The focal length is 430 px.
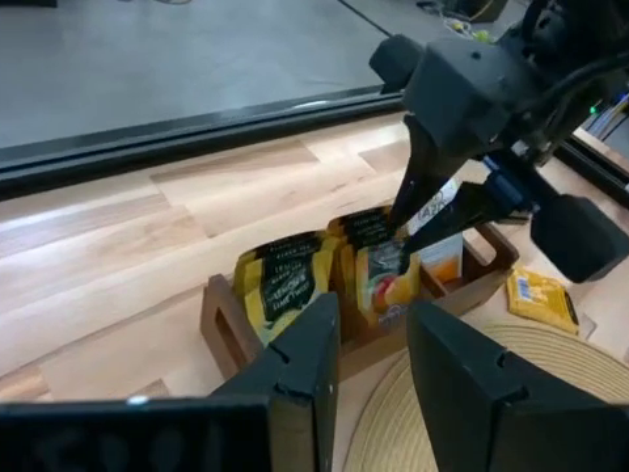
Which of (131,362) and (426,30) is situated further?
(426,30)

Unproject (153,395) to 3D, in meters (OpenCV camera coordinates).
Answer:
(-0.096, 0.096, 0.260)

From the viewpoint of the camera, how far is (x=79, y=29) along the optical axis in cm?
219.7

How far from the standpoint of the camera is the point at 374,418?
0.925 ft

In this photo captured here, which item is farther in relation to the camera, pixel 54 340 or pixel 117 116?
pixel 117 116

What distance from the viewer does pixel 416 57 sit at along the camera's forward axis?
257 millimetres

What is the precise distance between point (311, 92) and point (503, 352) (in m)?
2.46

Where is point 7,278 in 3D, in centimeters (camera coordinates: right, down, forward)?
(-20.1, 2.8, 28.9)

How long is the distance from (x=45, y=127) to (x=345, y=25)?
2353mm

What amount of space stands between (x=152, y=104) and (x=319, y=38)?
4.835ft

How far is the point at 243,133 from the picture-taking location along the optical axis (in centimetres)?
44.1

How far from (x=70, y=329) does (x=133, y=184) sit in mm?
143

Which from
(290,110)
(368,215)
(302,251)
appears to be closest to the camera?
(302,251)

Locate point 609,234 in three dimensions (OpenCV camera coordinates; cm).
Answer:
(14.2, -0.1, 19.4)

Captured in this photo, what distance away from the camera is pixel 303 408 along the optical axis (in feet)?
0.18

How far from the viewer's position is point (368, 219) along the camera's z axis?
1.007 feet

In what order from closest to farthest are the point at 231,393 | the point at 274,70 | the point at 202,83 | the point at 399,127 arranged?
the point at 231,393
the point at 399,127
the point at 202,83
the point at 274,70

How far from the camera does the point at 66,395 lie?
249 millimetres

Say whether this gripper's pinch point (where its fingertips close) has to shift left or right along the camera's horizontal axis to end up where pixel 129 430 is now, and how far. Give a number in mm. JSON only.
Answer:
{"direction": "left", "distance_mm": 33}

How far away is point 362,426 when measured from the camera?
276 millimetres

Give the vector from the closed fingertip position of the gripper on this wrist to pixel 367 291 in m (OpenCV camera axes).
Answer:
(0.021, 0.019, 0.186)

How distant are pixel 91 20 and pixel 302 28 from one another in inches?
52.19

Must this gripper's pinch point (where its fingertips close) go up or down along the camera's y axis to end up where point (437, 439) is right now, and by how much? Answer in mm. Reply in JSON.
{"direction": "down", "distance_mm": 21}

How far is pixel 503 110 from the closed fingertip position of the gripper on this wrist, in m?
0.11

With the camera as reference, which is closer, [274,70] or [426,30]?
[274,70]

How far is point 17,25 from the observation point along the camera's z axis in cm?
207.6
